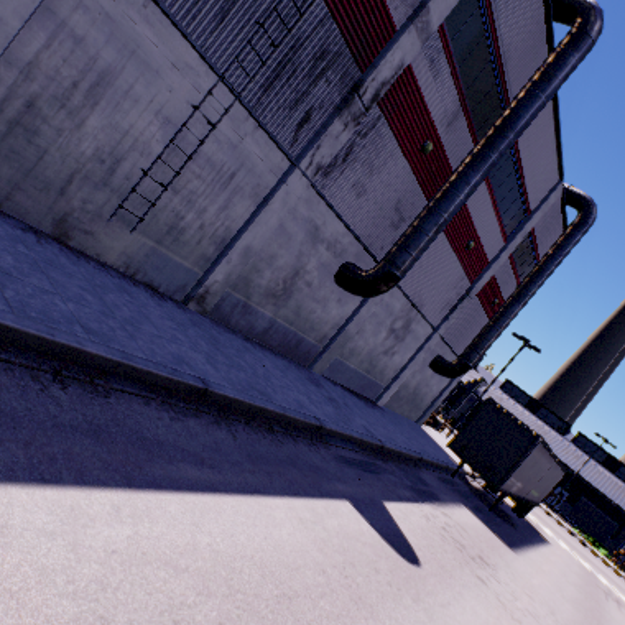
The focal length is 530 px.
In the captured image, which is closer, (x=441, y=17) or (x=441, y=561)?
(x=441, y=561)

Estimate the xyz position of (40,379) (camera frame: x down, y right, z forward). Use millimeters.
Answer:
(793, -3255, 6158)

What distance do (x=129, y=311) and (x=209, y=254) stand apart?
440cm

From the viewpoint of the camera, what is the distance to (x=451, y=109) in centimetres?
1779

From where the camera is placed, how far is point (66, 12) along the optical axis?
8.75m

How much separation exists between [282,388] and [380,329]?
34.3 feet

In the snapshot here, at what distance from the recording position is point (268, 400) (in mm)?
11993

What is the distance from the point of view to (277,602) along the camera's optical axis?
226 inches

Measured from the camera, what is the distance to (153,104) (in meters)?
10.7

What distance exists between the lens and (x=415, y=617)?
8116 mm

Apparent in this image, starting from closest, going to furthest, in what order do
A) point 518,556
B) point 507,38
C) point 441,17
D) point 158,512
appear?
point 158,512
point 441,17
point 507,38
point 518,556

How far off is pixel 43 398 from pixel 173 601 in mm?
2699

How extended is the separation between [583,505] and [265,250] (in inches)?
2834

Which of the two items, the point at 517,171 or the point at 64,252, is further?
the point at 517,171

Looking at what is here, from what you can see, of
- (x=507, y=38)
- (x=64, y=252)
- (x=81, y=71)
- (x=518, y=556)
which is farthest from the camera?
(x=518, y=556)

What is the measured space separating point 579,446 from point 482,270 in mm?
59902

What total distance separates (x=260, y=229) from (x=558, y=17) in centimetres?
1334

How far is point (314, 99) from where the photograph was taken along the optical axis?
534 inches

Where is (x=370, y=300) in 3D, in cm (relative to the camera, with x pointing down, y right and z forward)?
(-50, 229, 2114)

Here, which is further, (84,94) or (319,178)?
(319,178)

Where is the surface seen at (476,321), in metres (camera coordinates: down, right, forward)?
(0.52, 9.61, 31.56)

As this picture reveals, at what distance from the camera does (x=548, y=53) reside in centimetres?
1980

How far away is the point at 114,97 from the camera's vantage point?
1010 centimetres
